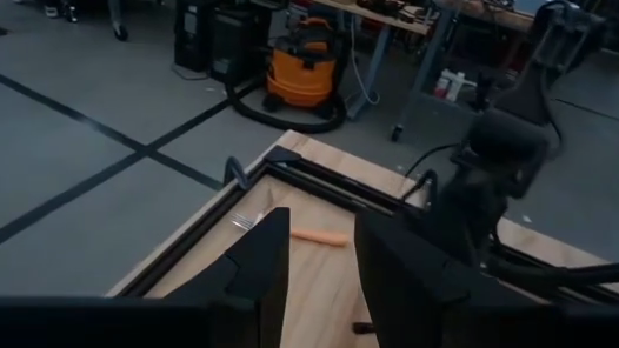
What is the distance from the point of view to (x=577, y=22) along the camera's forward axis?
0.47 m

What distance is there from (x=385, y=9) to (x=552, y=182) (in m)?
1.67

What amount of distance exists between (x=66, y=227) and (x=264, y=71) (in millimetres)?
1985

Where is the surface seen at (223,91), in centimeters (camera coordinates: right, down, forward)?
(-66.5, -63.6, 287.7)

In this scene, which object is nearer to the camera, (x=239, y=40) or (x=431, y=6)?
(x=431, y=6)

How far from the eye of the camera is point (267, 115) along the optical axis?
8.590 ft

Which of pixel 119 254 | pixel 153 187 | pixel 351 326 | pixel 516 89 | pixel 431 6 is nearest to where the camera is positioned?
pixel 516 89

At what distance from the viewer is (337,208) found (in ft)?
2.35

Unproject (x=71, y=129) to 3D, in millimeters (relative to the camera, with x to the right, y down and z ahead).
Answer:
(-1374, -254, 2120)

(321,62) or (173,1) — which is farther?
(173,1)

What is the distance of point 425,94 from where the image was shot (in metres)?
2.67

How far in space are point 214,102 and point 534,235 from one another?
2335mm

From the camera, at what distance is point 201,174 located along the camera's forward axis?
2.04 m

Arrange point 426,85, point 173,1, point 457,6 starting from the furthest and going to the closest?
1. point 173,1
2. point 426,85
3. point 457,6

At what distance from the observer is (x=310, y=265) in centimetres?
59.7

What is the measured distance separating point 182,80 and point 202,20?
489mm

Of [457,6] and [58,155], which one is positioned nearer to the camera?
[58,155]

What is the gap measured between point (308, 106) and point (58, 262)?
188.8 centimetres

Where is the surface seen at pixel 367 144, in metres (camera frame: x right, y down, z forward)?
(0.395, -0.207, 2.625)

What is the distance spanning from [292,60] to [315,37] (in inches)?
9.08

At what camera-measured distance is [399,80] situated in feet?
12.18

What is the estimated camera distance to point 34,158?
1874 mm

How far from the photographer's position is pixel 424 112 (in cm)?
322.8
